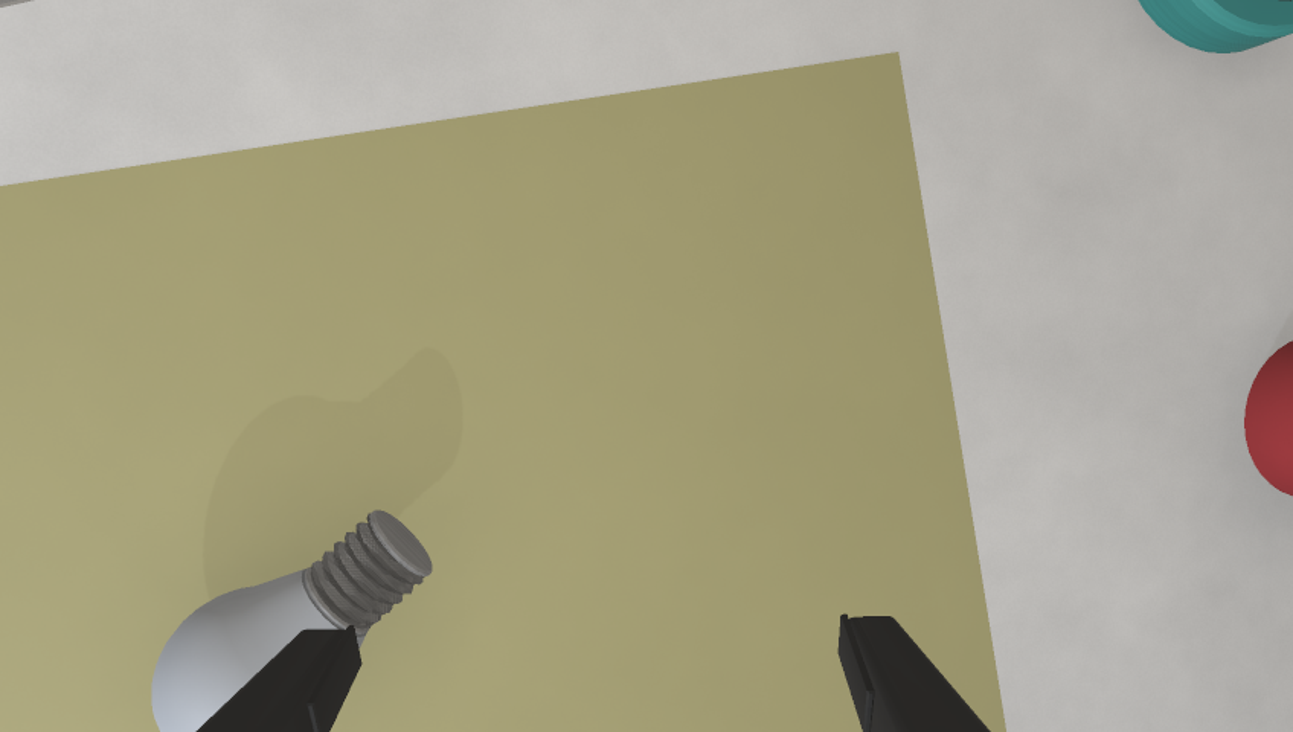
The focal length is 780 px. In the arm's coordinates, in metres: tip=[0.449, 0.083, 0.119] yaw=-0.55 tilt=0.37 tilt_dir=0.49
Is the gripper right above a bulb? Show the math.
Bulb: at (278, 615)
Where the gripper would land: (546, 463)
Error right in the image ≈ -0.075 m
Error up in the image ≈ -0.029 m
Image right, in the arm's axes = (cos(yaw), sin(yaw)) = (cos(-0.55), sin(-0.55)) = (0.853, -0.523)
Image up, in the arm's axes = (-sin(yaw), cos(yaw)) = (0.523, 0.853)
Move = error right × image right + error up × image up = -0.075 × (0.853, -0.523) + (-0.029) × (0.523, 0.853) = (-0.079, 0.014) m
New position = tip + move = (0.449, 0.083) + (-0.079, 0.014) = (0.370, 0.097) m
Length of the move = √((-0.079)² + 0.014²) = 0.080 m
Lined up (within 0.02 m)? 0.080 ≥ 0.02, so no
